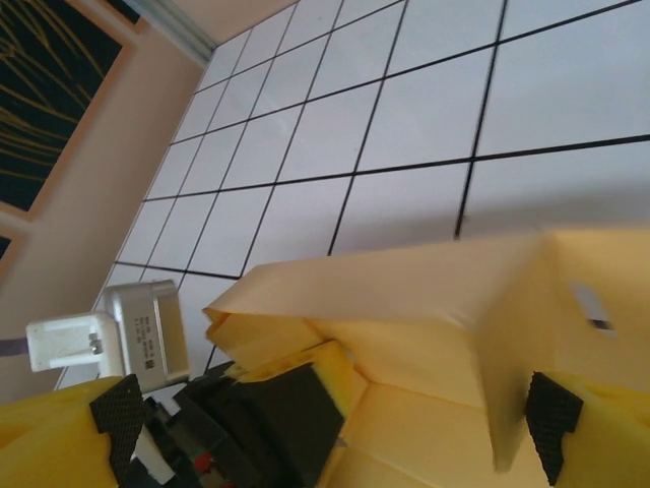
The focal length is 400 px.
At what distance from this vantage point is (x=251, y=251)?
1.235 feet

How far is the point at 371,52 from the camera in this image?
38.9 centimetres

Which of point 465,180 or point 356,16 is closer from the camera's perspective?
point 465,180

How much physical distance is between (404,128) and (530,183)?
0.116 meters

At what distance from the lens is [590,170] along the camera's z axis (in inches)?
8.41

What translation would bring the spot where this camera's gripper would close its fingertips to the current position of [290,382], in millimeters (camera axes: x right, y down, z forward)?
(-18, 28, 92)

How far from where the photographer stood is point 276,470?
182 millimetres

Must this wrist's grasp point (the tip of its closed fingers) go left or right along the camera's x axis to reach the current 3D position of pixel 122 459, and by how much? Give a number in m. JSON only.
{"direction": "left", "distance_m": 0.046}

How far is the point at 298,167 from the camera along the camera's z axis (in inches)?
15.15

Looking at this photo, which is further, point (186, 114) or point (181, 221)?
point (186, 114)

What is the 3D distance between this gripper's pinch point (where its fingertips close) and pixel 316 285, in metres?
0.050

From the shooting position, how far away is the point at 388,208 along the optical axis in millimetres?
292

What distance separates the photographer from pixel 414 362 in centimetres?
19.0

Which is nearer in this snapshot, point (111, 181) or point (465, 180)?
point (465, 180)

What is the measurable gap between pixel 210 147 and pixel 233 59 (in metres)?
0.178

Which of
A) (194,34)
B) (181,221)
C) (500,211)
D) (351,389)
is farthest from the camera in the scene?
(194,34)

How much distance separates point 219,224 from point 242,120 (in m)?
0.153

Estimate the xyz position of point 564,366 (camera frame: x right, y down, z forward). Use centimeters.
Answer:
(11.0, 5.4, 18.2)

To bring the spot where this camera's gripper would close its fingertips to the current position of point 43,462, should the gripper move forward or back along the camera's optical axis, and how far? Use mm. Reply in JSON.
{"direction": "back", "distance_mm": 29}

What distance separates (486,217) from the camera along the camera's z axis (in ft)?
0.790

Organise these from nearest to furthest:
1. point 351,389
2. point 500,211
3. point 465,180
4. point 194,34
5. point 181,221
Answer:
1. point 351,389
2. point 500,211
3. point 465,180
4. point 181,221
5. point 194,34

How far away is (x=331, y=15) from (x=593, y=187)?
0.382m

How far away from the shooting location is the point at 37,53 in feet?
1.851

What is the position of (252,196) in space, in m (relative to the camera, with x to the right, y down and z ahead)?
(-0.075, -0.053, 0.414)

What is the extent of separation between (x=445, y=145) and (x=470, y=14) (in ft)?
0.418

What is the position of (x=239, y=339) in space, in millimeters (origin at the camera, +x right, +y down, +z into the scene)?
(-40, 43, 189)

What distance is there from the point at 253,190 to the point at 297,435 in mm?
283
